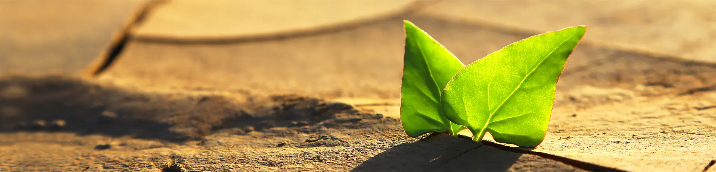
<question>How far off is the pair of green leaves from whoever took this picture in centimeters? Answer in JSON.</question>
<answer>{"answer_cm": 16.8}</answer>
